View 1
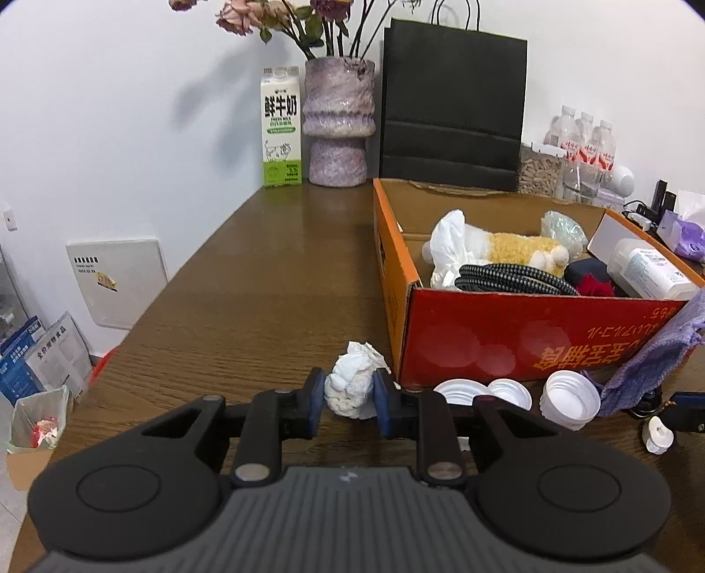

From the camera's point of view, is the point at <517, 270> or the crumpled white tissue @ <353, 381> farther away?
That would be the point at <517, 270>.
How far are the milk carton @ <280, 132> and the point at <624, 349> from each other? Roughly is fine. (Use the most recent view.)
They're about 59 centimeters apart.
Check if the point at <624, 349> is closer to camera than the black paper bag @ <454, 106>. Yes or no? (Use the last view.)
yes
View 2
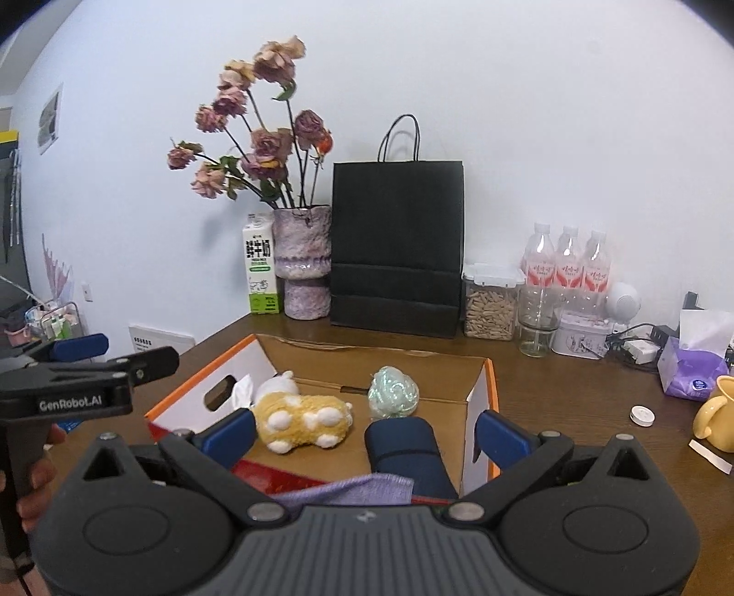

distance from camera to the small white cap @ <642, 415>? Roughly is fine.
Roughly 35 centimeters.
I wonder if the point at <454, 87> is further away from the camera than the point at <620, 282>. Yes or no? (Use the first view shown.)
yes
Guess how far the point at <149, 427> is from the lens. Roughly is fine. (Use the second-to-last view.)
I'd say 7 centimeters.
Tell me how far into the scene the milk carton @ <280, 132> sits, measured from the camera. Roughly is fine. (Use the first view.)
The milk carton @ <280, 132> sits about 54 centimeters away.
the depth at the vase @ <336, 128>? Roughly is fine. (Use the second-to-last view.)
51 centimeters or so.
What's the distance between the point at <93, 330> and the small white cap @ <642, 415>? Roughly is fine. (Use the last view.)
About 203 centimeters, straight-line.
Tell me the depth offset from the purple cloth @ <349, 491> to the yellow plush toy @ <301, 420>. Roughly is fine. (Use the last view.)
Looks like 14 centimeters.
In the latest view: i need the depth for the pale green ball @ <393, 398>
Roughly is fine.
Close to 38 centimeters.
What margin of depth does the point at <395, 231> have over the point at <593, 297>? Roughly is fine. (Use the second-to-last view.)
6 centimeters farther.
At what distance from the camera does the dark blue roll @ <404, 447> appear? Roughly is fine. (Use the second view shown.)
Maybe 31 centimeters.
